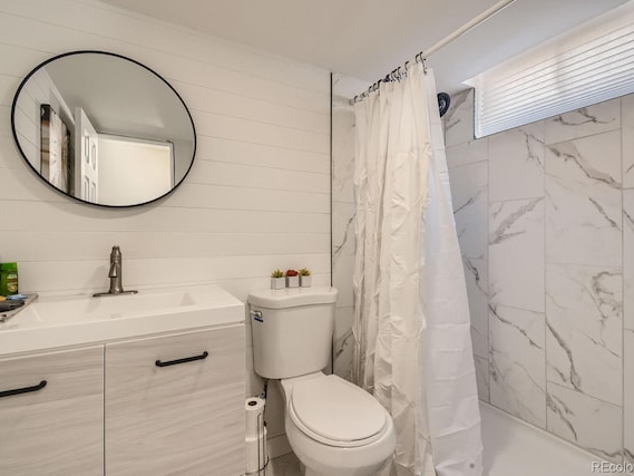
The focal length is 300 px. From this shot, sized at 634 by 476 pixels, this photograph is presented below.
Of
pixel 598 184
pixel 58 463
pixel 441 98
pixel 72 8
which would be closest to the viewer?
pixel 58 463

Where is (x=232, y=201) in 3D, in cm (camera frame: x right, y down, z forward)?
(-47, -21, 163)

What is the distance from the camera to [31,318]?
99cm

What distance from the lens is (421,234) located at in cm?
138

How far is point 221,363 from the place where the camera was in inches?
42.6

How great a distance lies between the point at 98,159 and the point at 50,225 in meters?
0.35

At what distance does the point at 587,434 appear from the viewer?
1.64 metres

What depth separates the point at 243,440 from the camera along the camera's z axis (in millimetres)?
1125

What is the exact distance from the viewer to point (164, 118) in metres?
1.45

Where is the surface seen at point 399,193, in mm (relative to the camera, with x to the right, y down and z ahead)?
(406, -221, 1487)

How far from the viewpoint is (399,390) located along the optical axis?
57.3 inches

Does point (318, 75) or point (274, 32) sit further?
point (318, 75)

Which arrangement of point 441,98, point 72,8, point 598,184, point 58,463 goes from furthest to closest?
point 441,98 > point 598,184 > point 72,8 > point 58,463

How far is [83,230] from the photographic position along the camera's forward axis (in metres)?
1.29

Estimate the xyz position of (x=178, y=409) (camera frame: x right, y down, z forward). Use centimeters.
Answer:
(-48, 59, 101)

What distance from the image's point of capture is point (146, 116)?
1421 mm

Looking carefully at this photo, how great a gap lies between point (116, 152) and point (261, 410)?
1386 millimetres

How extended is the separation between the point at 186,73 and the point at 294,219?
0.97m

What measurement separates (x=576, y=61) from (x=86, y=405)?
2738 mm

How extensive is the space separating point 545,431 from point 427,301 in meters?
1.26

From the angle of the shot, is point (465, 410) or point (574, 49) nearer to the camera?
point (465, 410)

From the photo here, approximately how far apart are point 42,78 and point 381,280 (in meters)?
1.79

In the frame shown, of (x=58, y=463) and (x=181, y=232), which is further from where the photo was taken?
(x=181, y=232)
